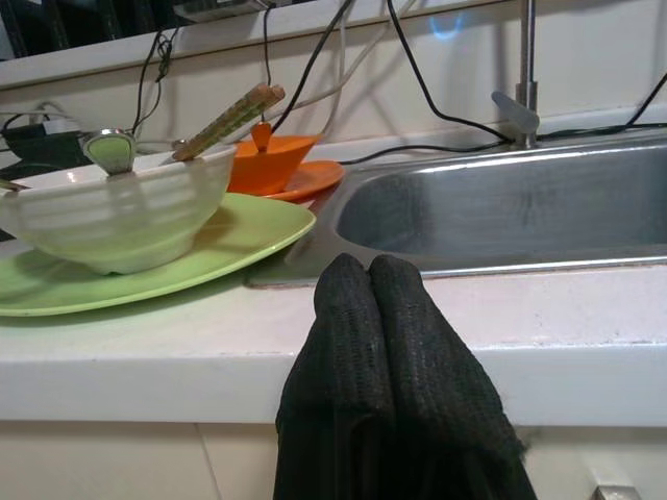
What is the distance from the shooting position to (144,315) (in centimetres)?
22.6

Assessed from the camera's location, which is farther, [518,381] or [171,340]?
[171,340]

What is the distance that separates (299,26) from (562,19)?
0.367 metres

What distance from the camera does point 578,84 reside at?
0.608 m

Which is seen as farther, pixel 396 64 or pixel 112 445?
pixel 396 64

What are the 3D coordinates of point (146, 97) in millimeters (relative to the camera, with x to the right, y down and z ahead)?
(-325, -261, 708)

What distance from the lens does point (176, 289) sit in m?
0.233

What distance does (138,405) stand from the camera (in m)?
0.202

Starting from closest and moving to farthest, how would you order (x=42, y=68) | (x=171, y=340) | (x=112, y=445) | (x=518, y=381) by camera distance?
(x=518, y=381) < (x=171, y=340) < (x=112, y=445) < (x=42, y=68)

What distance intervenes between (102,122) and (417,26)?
564mm

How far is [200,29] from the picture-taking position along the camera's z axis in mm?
634

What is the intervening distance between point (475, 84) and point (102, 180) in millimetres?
566

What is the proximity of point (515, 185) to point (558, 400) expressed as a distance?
1.487 ft

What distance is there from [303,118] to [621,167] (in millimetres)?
458

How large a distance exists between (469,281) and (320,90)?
1.742 ft

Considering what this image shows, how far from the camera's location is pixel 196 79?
0.684 metres

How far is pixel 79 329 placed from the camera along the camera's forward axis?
220 millimetres

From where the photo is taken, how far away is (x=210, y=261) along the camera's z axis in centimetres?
26.6

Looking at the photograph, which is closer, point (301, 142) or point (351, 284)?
point (351, 284)

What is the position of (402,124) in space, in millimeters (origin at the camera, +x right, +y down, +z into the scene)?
(104, -202, 669)

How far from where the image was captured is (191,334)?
0.201 m

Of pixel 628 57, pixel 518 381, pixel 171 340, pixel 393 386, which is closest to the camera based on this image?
pixel 393 386

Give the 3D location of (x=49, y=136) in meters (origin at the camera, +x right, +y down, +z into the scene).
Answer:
(-0.457, -0.181, 0.660)
